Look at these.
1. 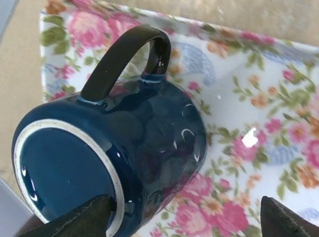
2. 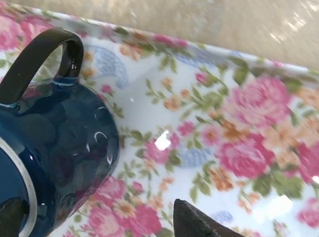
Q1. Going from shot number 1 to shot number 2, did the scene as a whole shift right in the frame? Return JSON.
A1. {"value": "no"}

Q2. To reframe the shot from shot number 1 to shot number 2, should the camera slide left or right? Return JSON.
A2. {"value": "right"}

